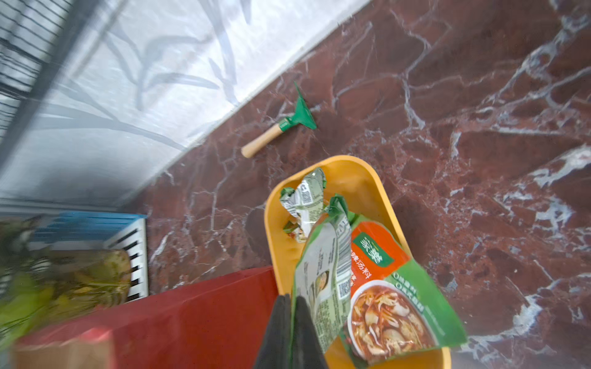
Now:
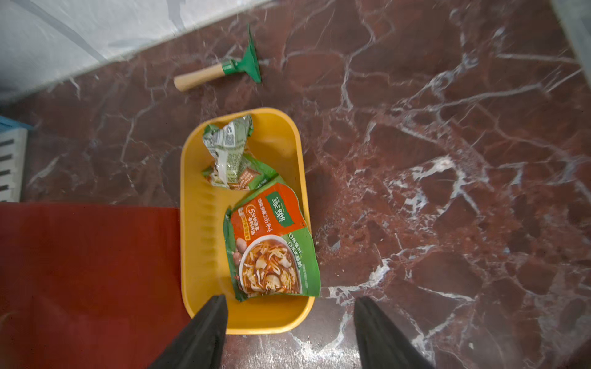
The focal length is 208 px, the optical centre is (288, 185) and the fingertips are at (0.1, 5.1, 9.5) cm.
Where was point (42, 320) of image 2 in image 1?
out of view
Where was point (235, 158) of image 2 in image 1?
[317, 214]
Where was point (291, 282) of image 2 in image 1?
[418, 333]
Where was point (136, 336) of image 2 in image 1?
out of view
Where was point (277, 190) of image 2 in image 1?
[363, 230]
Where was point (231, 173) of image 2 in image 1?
[316, 230]
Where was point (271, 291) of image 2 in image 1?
[396, 351]
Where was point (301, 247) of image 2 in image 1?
[414, 285]
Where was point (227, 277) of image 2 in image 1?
[338, 343]
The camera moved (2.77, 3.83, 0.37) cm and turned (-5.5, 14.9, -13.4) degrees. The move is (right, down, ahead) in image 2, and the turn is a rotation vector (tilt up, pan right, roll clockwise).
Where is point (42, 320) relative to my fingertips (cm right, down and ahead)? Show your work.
Same point in image 1: out of view, so can't triangulate
Estimated depth ≈ 13.3 cm
Right of the camera ≈ -15.8 cm
Down from the camera ≈ 8.1 cm
From the fingertips = (right, down, depth) - fingertips = (-15.8, 8.1, 13.3) - (0.1, 5.1, 9.5) = (-15.9, 3.0, 3.8) cm
Is that point where the fingertips would close? no
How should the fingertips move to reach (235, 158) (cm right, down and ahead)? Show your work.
Same point in image 1: (317, 214)
Lens distortion: small, but non-square pixels can throw off triangulation
Estimated depth ≈ 24.5 cm
Right of the camera ≈ -6.3 cm
Down from the camera ≈ -3.0 cm
From the fingertips = (right, down, depth) - fingertips = (-6.3, -3.0, 24.5) - (0.1, 5.1, 9.5) = (-6.4, -8.1, 15.0) cm
Is that point where the fingertips would close? no
